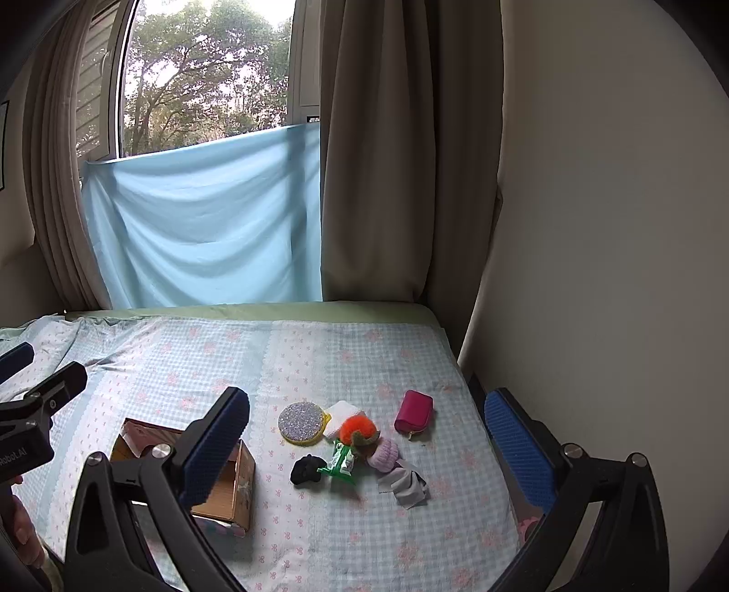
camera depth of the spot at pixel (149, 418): 52.8 cm
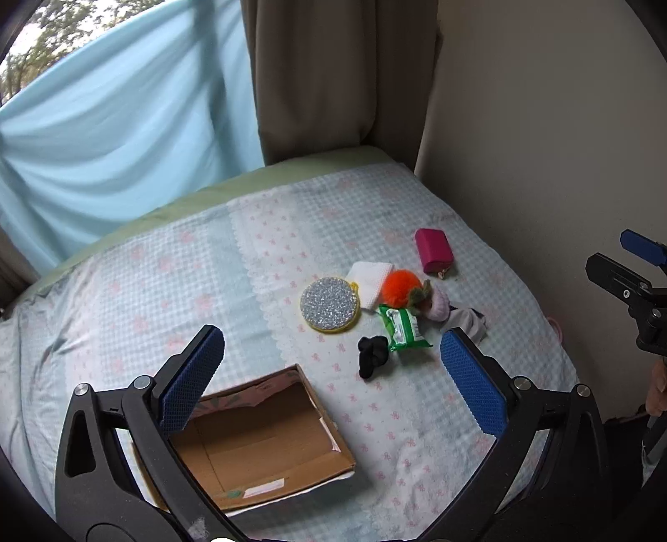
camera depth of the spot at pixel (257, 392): 36.7 cm
